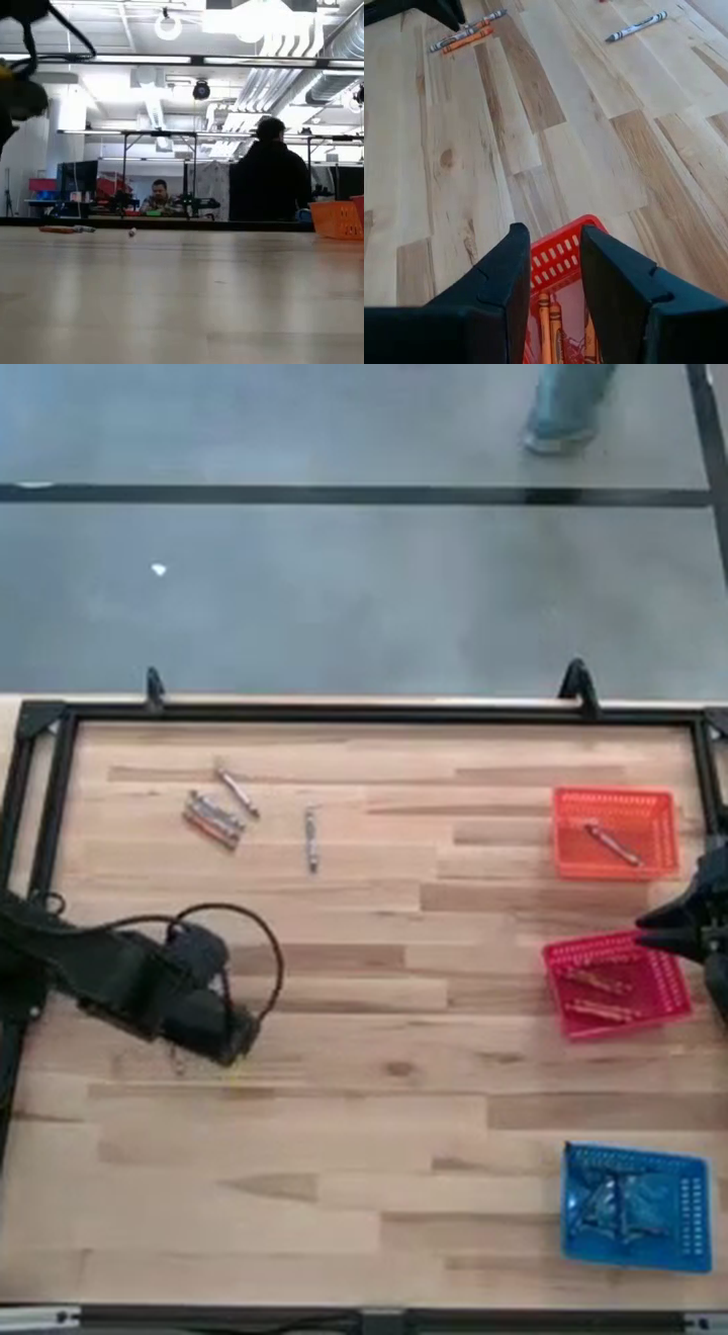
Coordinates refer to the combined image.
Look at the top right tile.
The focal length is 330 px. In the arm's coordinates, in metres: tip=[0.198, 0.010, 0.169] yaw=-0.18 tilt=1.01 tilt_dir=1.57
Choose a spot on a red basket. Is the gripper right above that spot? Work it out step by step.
Red basket: at (554, 265)
Where the gripper would land: (604, 339)
Error right in the picture ≈ -0.031 m
Error up in the picture ≈ 0.051 m
Picture right, in the arm's axes = (cos(yaw), sin(yaw)) = (cos(-0.18), sin(-0.18)) = (0.984, -0.179)
Picture up, in the arm's axes = (-sin(yaw), cos(yaw)) = (0.179, 0.984)
Move = error right × picture right + error up × picture up = -0.031 × (0.984, -0.179) + 0.051 × (0.179, 0.984) = (-0.021, 0.056) m
New position = tip + move = (0.198, 0.010) + (-0.021, 0.056) = (0.177, 0.066) m
Length of the move = √((-0.021)² + 0.056²) = 0.060 m
Lined up (within 0.02 m)? 0.060 ≥ 0.02, so no
